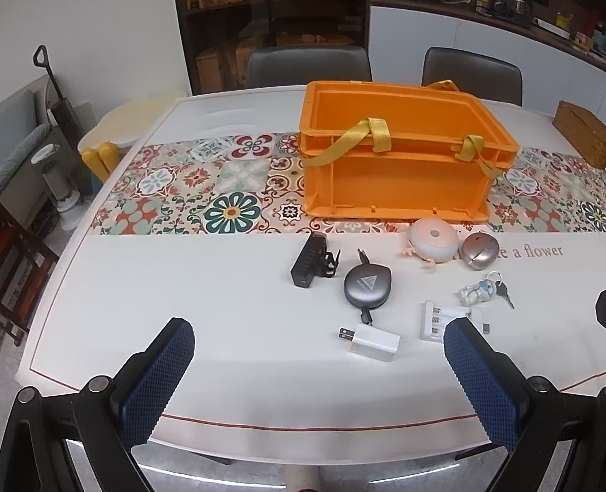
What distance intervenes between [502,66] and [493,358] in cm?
107.0

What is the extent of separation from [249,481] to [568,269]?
1.02 m

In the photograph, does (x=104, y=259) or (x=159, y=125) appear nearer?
(x=104, y=259)

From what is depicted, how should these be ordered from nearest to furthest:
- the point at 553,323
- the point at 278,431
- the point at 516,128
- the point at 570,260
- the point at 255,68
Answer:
the point at 278,431 → the point at 553,323 → the point at 570,260 → the point at 516,128 → the point at 255,68

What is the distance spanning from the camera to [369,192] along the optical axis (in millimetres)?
409

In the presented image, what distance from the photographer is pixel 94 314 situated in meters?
0.35

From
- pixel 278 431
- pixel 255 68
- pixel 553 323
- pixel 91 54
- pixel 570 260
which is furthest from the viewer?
pixel 91 54

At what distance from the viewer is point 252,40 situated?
1.24 m

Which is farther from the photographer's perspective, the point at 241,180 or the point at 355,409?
the point at 241,180

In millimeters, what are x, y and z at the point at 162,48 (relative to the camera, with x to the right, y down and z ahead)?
(-838, -1138, 1355)

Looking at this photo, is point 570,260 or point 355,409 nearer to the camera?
point 355,409

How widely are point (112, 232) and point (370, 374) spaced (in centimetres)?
45.9

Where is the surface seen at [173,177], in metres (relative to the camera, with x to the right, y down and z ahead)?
(-0.253, -0.129, 0.540)

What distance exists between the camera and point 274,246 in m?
0.41

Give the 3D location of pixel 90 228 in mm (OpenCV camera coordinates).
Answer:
(-398, -28, 465)

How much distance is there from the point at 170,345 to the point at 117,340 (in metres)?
0.32

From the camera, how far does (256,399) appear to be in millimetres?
284

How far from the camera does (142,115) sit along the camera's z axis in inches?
54.12

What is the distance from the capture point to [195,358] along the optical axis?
31.5 centimetres

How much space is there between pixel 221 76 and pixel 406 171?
1327 millimetres

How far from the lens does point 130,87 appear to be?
4.978ft

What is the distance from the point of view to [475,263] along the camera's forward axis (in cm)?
35.6

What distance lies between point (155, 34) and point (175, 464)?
205.7 cm
